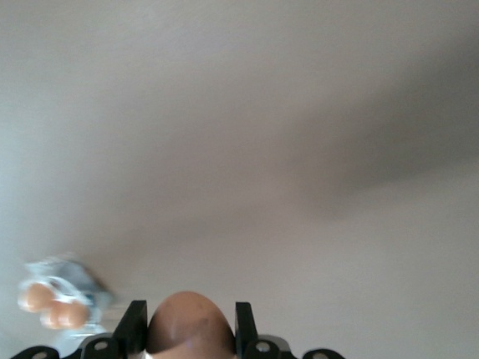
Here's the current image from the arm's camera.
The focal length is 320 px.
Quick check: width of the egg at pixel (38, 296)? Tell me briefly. Approximately 39 millimeters.
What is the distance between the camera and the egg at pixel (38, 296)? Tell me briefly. Close to 453 millimeters.
